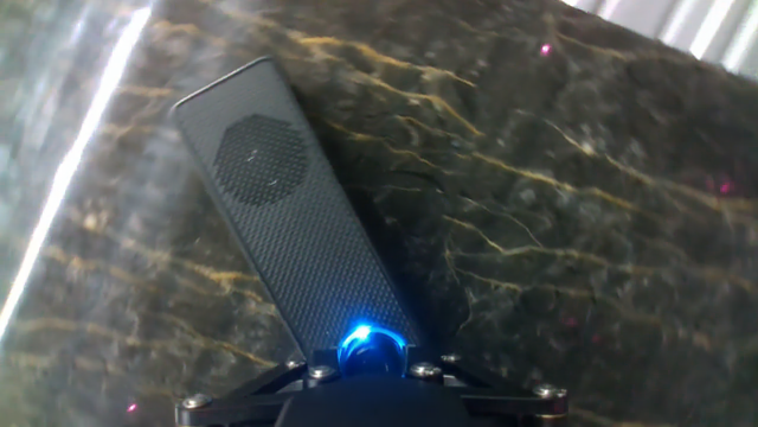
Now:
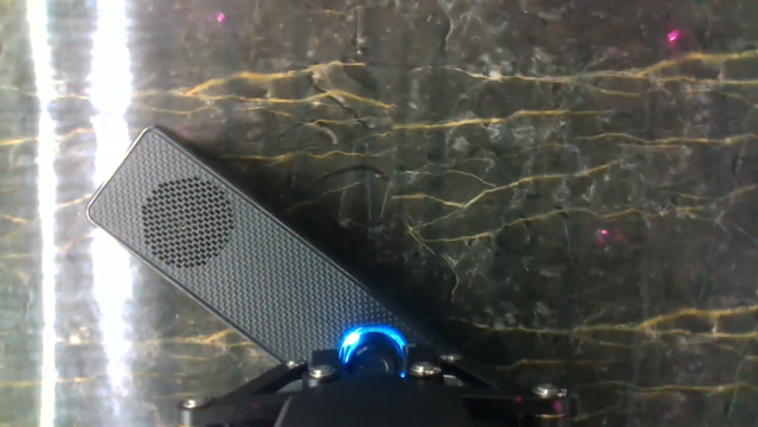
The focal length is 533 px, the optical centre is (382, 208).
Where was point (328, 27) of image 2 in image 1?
[457, 38]
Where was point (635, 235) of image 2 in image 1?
[648, 343]
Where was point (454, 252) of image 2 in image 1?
[477, 289]
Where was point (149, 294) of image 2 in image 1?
[181, 209]
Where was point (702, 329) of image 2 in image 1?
out of view
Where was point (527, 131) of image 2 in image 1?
[593, 210]
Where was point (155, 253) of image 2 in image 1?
[218, 175]
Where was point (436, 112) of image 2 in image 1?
[519, 157]
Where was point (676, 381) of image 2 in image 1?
out of view
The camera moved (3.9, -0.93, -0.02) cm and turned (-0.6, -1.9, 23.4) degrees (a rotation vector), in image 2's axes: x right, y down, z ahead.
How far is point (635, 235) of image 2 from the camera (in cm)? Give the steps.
Match in image 1: (648, 343)
Lens distortion: small
With the camera's turn undone = (648, 343) rotated by (0.6, 1.9, -23.4) degrees = (701, 217)
Shift in x = 701 − 635 = 66 px
Pixels from centre = 701 − 382 = 319 px
Depth = (focal length × move right − pixels from centre × move ahead) ÷ shift = (533 × 3.9 − 319 × (-0.02)) ÷ 66 = (2078.7 − (-6.38)) ÷ 66 = 2085.08 ÷ 66 = 31.6 cm
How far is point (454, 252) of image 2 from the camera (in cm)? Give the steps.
Match in image 1: (477, 289)
Lens distortion: small
With the camera's turn undone = (477, 289) rotated by (0.6, 1.9, -23.4) degrees = (518, 236)
Shift in x = 518 − 454 = 64 px
Pixels from centre = 518 − 382 = 136 px
Depth = (focal length × move right − pixels from centre × move ahead) ÷ shift = (533 × 3.9 − 136 × (-0.02)) ÷ 64 = (2078.7 − (-2.72)) ÷ 64 = 2081.42 ÷ 64 = 32.5 cm
